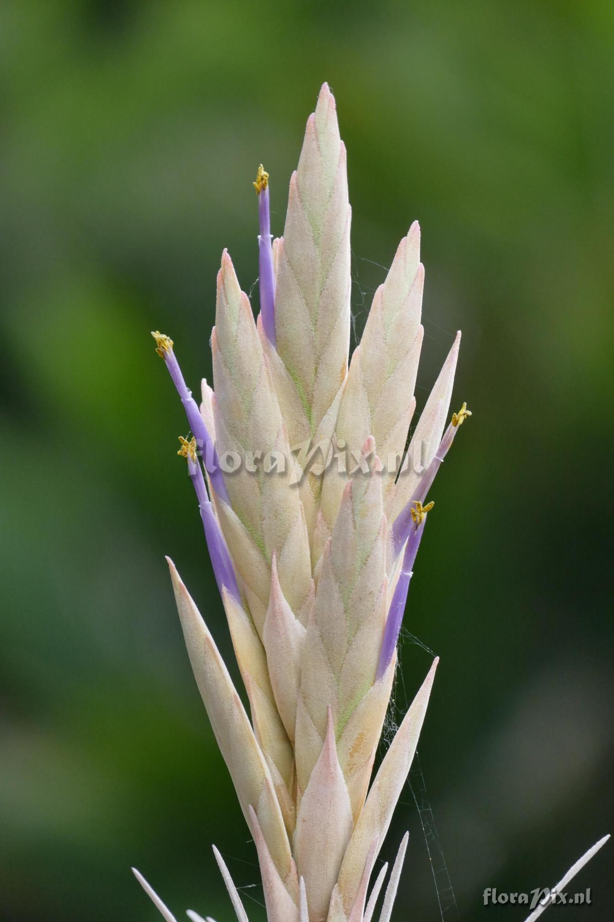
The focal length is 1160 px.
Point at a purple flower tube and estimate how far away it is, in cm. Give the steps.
Position in the image: (266, 257)
Endpoints: (261, 163), (272, 344)
Apparent size = √((272 − 261)² + (344 − 163)²) = 181 px
True size ≈ 3.0 cm
Depth = focal length × true size / apparent size = 1160 × 3.0 / 181 = 19.2 cm
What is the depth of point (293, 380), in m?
0.20
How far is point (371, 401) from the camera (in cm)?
19.2
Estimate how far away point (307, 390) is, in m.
0.20
